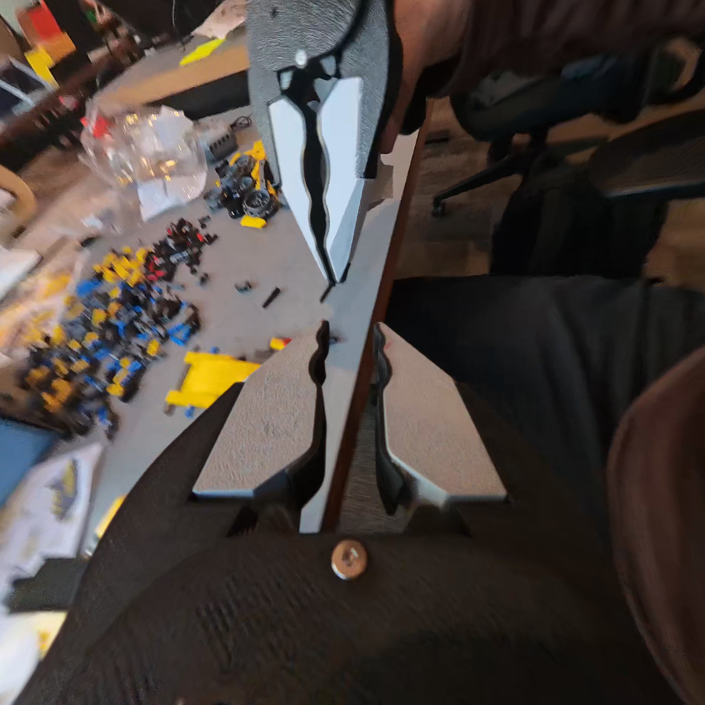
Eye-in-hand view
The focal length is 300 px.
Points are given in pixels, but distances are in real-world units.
### dist pixel (462, 486) to pixel (533, 83)?
about 40.2 inches

### Distance from camera to pixel (545, 370): does it exceed 19 inches?
no

### Work out whether pixel (701, 467) or pixel (462, 486) is the more distant one.
pixel (701, 467)

### What is the distance between pixel (72, 214) and pixel (58, 159), measured point to point?
about 191.2 inches

### What's the distance to pixel (72, 214) from the camera position?
about 16.9 inches

### Give the depth of pixel (533, 83) relative to the camera.
about 28.0 inches

